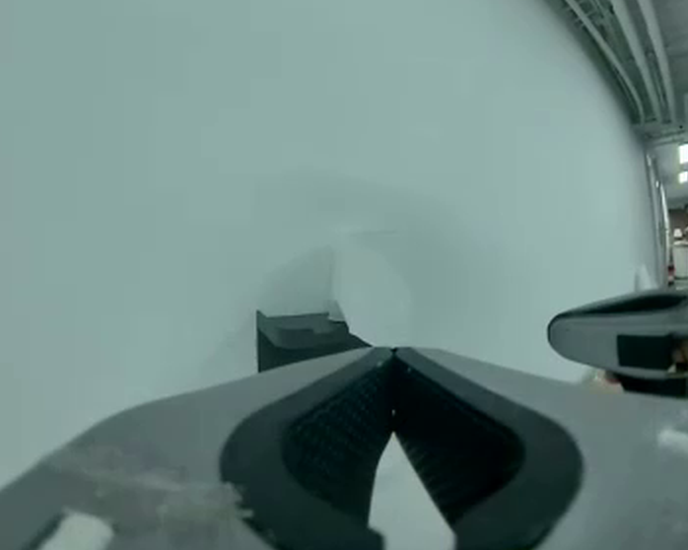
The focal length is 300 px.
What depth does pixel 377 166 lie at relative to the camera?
1.463 feet

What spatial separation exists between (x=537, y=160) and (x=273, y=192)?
0.80 m

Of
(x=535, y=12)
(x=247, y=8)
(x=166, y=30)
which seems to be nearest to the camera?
(x=166, y=30)

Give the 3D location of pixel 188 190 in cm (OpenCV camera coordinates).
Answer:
(-18.2, -8.9, 31.9)

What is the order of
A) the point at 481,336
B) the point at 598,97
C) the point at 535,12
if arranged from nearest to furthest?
1. the point at 481,336
2. the point at 535,12
3. the point at 598,97

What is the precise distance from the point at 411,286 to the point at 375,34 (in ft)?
1.52

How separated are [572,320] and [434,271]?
1.219 ft

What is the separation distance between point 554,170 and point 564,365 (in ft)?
2.22

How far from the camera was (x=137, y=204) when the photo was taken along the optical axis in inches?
11.56

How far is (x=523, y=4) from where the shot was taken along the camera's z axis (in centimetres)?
73.5

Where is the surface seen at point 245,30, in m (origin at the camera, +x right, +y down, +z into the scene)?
(-0.149, -0.325, 0.315)

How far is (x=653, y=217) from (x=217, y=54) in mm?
4266

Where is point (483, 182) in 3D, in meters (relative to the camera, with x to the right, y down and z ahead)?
(0.311, -0.195, 0.591)

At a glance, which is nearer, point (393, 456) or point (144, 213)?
point (144, 213)

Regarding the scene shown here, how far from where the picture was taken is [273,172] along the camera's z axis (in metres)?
0.36

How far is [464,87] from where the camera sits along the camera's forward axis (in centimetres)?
55.0

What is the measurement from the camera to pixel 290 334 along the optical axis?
0.30 m

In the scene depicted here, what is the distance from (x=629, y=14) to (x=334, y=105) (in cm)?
204.1

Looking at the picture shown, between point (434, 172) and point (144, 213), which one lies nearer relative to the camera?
point (144, 213)

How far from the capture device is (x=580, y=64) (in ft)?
3.56

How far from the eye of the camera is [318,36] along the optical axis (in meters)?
0.37

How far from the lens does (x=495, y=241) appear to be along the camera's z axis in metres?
0.62

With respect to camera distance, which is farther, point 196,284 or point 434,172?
point 434,172
